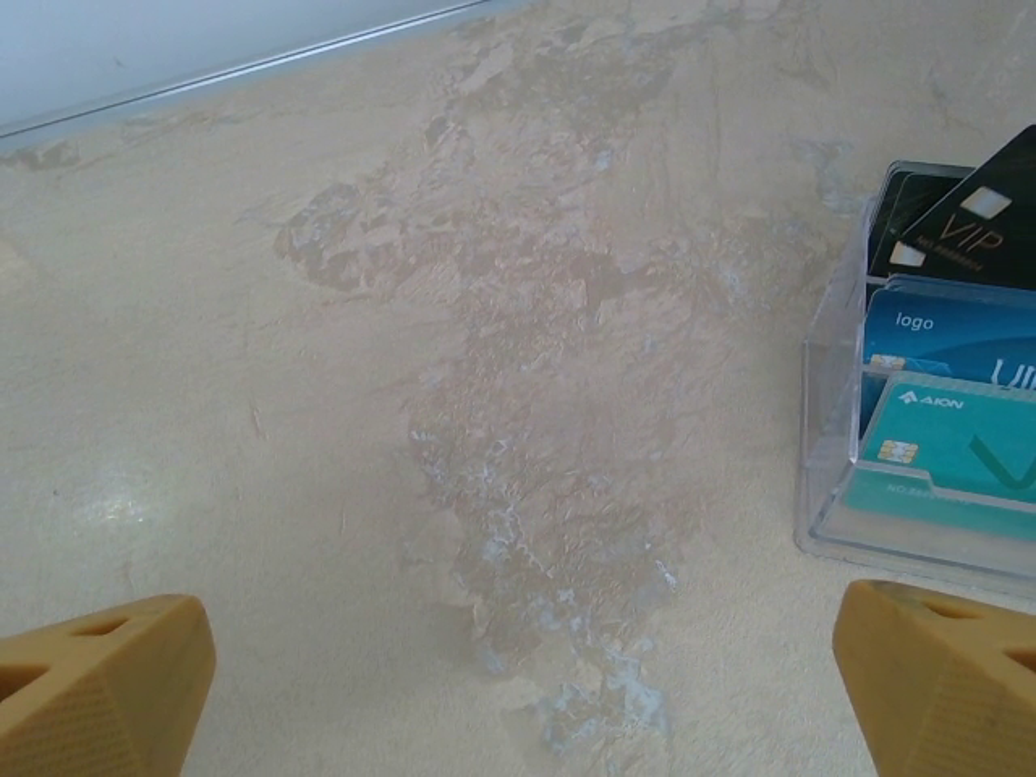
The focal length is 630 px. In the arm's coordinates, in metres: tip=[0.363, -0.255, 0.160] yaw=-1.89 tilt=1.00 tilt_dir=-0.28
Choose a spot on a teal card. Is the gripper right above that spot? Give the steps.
Teal card: pixel (947, 454)
Going straight down, the gripper lands at: (540, 699)
Error right in the picture: about 0.136 m
Error up in the picture: about 0.068 m
Picture right, in the arm's axes = (cos(yaw), sin(yaw)) = (cos(-1.89), sin(-1.89)) = (-0.314, -0.949)
Picture up, in the arm's axes = (-sin(yaw), cos(yaw)) = (0.949, -0.314)
Move = error right * picture right + error up * picture up = 0.136 * (-0.314, -0.949) + 0.068 * (0.949, -0.314) = (0.022, -0.150) m
Goal = tip + move = (0.363, -0.255) + (0.022, -0.150) = (0.385, -0.405) m
Length of the move = sqrt(0.022^2 + (-0.150)^2) = 0.152 m
Lined up (within 0.02 m)? 0.152 >= 0.02, so no
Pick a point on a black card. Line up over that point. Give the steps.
Black card: pixel (976, 235)
Going straight down, the gripper lands at: (540, 699)
Error right in the picture: about 0.146 m
Error up in the picture: about 0.128 m
Picture right, in the arm's axes = (cos(yaw), sin(yaw)) = (cos(-1.89), sin(-1.89)) = (-0.314, -0.949)
Picture up, in the arm's axes = (-sin(yaw), cos(yaw)) = (0.949, -0.314)
Move = error right * picture right + error up * picture up = 0.146 * (-0.314, -0.949) + 0.128 * (0.949, -0.314) = (0.076, -0.179) m
Goal = tip + move = (0.363, -0.255) + (0.076, -0.179) = (0.439, -0.434) m
Length of the move = sqrt(0.076^2 + (-0.179)^2) = 0.194 m
Lined up before the move (within 0.02 m)? 0.194 >= 0.02, so no
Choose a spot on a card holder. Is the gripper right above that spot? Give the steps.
Card holder: pixel (871, 509)
Going straight down, the gripper lands at: (540, 699)
Error right in the picture: about 0.118 m
Error up in the picture: about 0.058 m
Picture right, in the arm's axes = (cos(yaw), sin(yaw)) = (cos(-1.89), sin(-1.89)) = (-0.314, -0.949)
Picture up, in the arm's axes = (-sin(yaw), cos(yaw)) = (0.949, -0.314)
Move = error right * picture right + error up * picture up = 0.118 * (-0.314, -0.949) + 0.058 * (0.949, -0.314) = (0.018, -0.130) m
Goal = tip + move = (0.363, -0.255) + (0.018, -0.130) = (0.381, -0.385) m
Length of the move = sqrt(0.018^2 + (-0.130)^2) = 0.131 m
Lined up (within 0.02 m)? 0.131 >= 0.02, so no
